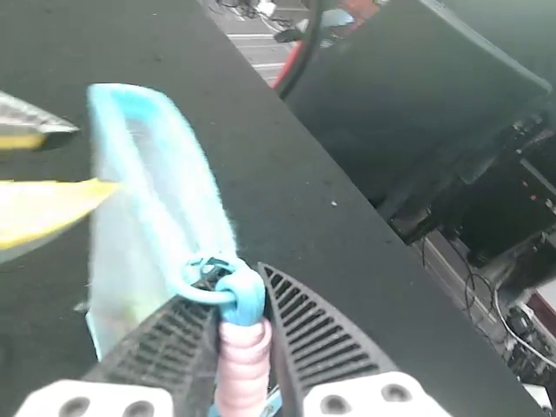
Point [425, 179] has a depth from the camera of 67 cm.
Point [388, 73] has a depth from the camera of 64 cm.
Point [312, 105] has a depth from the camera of 75 cm.
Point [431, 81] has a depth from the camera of 60 cm.
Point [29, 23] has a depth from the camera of 49 cm.
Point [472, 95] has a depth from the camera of 58 cm.
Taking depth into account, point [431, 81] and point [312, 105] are 22 cm apart.
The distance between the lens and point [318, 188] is 50 cm.
